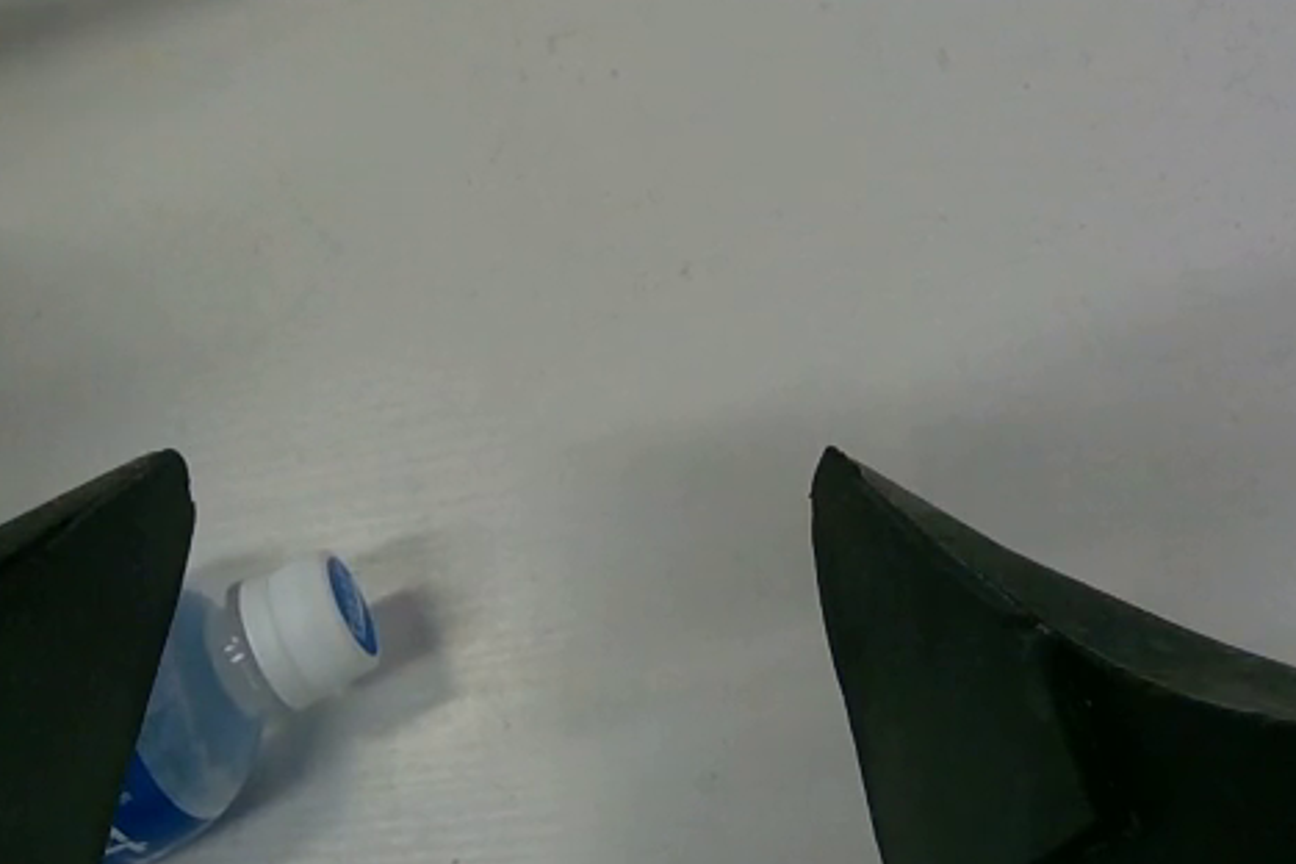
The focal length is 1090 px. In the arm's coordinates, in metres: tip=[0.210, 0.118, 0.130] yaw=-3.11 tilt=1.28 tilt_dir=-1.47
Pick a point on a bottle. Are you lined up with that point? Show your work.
Bottle: at (286, 635)
Going straight down, the gripper lands at: (631, 625)
Offset right in the picture: about -0.066 m
Offset up in the picture: about -0.008 m
Picture right, in the arm's axes = (cos(yaw), sin(yaw)) = (cos(-3.11), sin(-3.11)) = (-1.000, -0.032)
Picture up, in the arm's axes = (-sin(yaw), cos(yaw)) = (0.032, -1.000)
Move = offset right * picture right + offset up * picture up = -0.066 * (-1.000, -0.032) + (-0.008) * (0.032, -1.000) = (0.066, 0.010) m
New position = tip + move = (0.210, 0.118) + (0.066, 0.010) = (0.276, 0.128) m
Distance to move = sqrt(0.066^2 + 0.010^2) = 0.067 m
Lined up (within 0.02 m)? 0.067 >= 0.02, so no
